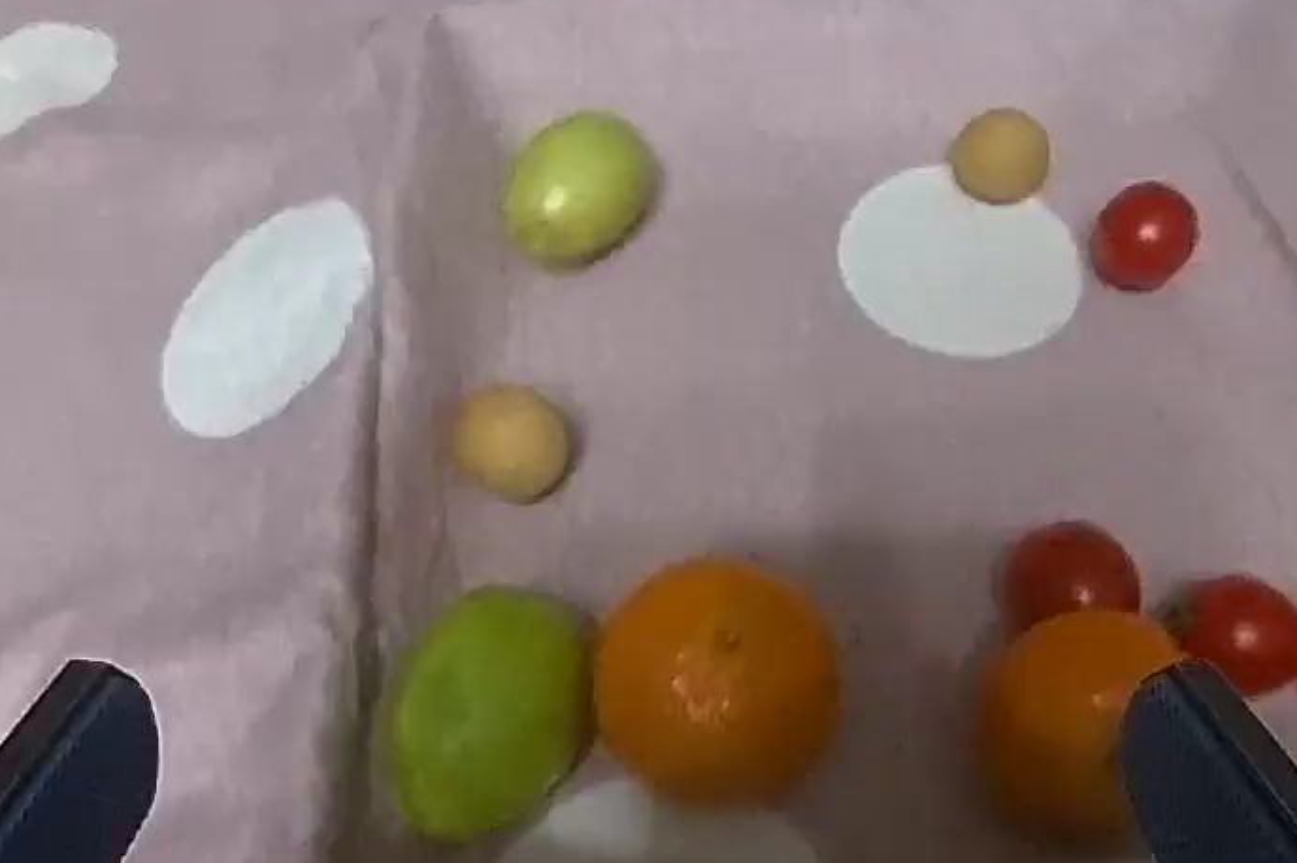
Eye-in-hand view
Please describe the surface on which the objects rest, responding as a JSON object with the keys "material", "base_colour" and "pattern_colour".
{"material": "fabric", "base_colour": "dusty pink", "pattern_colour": "white"}
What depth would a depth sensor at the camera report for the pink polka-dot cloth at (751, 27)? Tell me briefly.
Maybe 0.347 meters.
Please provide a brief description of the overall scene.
Several round and oval items resembling fruit, coloured green, orange, red and tan, are spread over a fabric surface. Two dark gripper fingers are visible at the lower left and lower right corners of the view.
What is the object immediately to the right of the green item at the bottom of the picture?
An orange citrus fruit
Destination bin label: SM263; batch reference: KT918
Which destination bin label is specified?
The specified destination bin label is SM263.
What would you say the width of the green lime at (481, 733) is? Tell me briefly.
0.040 meters or so.
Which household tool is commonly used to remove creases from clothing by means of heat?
A clothes iron
